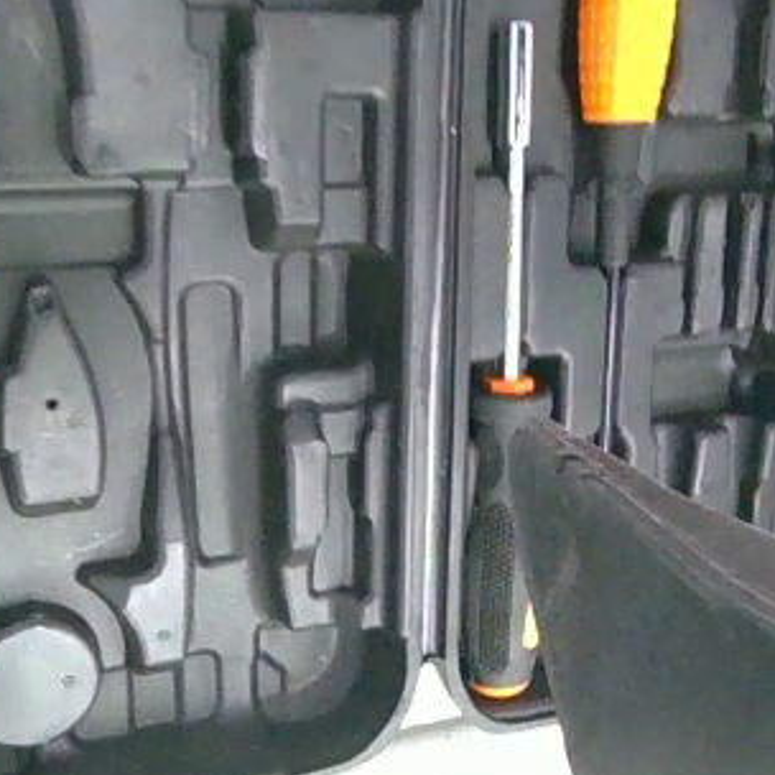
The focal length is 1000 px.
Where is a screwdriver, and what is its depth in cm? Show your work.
Pixel: (500, 633)
Opposite edges: (497, 700), (527, 22)
Size in the image = sqrt((527 - 497)^2 + (700 - 22)^2) = 679 px
Real size: about 19.8 cm
Depth = focal length * real size / size in the image = 1000 * 19.8 / 679 = 29.2 cm
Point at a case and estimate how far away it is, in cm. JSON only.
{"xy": [166, 212], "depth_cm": 25.7}
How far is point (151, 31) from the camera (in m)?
0.230
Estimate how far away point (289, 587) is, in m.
0.276
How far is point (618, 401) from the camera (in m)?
0.302
